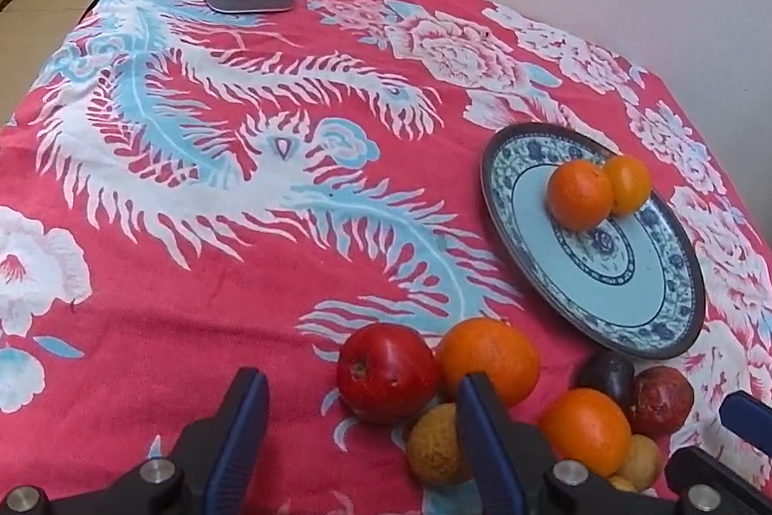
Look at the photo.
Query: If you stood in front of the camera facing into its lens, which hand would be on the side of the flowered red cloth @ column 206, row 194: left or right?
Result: Right
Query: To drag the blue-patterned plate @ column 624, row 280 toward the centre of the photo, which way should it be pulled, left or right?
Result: Left
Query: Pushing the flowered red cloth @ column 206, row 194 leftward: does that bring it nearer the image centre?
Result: No
